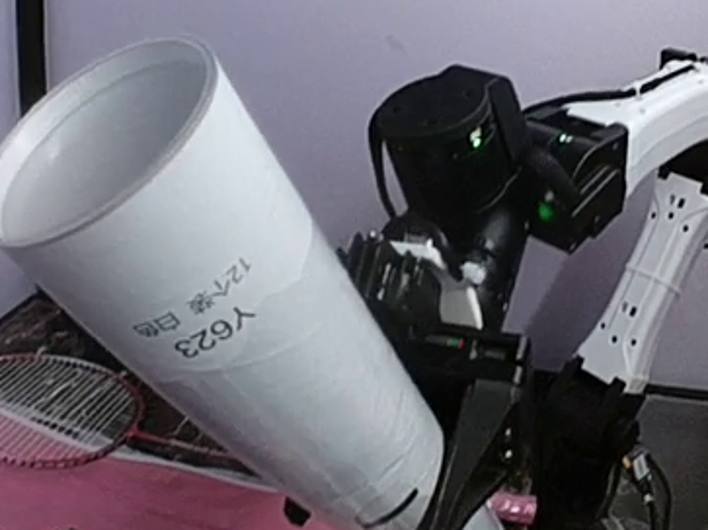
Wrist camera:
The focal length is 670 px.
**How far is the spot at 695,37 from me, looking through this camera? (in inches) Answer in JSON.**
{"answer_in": 24.9}

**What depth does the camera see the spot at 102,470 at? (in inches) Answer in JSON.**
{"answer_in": 24.2}

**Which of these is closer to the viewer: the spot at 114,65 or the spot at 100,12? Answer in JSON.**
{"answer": "spot at 114,65"}

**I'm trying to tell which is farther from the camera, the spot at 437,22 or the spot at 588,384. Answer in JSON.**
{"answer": "spot at 437,22"}

